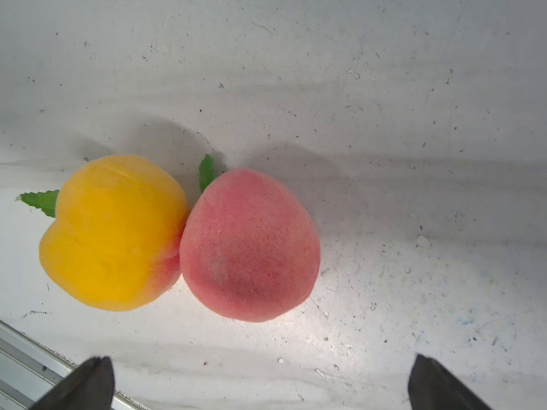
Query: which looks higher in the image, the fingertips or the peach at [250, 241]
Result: the peach at [250, 241]
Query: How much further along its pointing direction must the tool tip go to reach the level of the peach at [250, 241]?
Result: 2.1 inches
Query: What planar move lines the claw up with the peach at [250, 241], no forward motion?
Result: 0.3 inches to the left and 0.4 inches up
